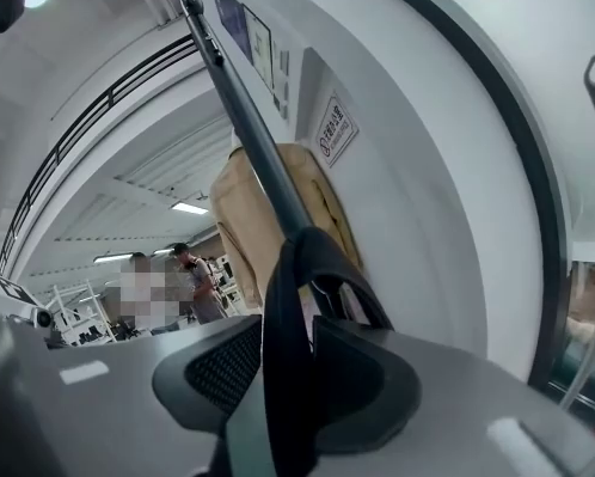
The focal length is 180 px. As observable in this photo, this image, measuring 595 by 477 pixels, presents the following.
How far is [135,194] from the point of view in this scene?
8.804 feet

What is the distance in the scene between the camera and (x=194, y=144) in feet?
8.404

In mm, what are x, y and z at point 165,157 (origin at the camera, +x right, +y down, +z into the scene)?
(-2215, -1352, 2421)

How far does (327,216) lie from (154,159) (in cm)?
315.0

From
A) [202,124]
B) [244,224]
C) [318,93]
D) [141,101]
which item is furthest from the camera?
[202,124]

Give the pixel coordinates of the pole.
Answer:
(246, 117)

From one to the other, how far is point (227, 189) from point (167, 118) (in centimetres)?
174.3

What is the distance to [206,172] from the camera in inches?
144.12

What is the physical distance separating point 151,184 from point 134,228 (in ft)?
5.992

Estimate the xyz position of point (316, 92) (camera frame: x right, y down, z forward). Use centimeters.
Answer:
(7.1, -50.6, 51.9)

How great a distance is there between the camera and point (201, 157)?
302.7 cm

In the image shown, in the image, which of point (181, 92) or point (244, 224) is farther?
point (181, 92)

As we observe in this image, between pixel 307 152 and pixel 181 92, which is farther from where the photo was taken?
pixel 181 92

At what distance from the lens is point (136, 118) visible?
1.405 metres

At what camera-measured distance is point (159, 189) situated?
3193 mm

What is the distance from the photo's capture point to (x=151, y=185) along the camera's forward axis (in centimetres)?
289.5

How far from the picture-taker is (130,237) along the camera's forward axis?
3.956 m

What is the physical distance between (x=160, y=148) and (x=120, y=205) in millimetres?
1711
